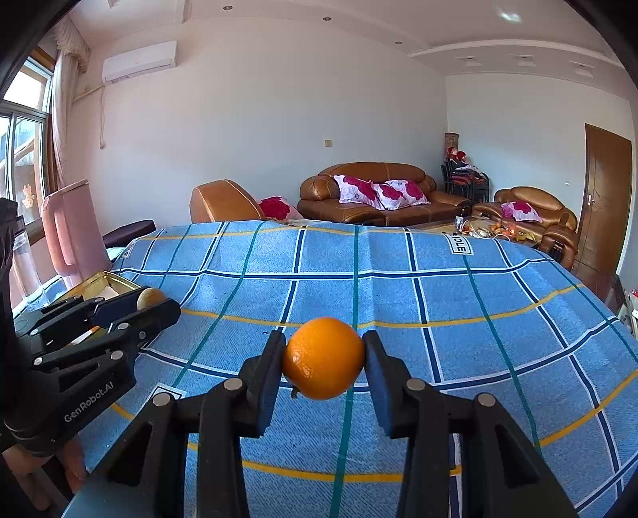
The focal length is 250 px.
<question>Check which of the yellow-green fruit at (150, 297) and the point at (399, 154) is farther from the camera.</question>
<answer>The point at (399, 154) is more distant.</answer>
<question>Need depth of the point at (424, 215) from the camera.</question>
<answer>I'd estimate 94.6 inches.</answer>
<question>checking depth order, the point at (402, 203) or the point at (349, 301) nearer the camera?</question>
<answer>the point at (349, 301)</answer>
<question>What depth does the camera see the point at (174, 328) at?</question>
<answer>Somewhere near 10.0 inches.</answer>
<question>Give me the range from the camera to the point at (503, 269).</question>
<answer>Maybe 10.8 inches.</answer>
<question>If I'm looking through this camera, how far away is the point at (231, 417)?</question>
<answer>About 2.5 inches from the camera.</answer>
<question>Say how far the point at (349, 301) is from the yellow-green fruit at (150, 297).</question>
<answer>Close to 8.2 inches.</answer>
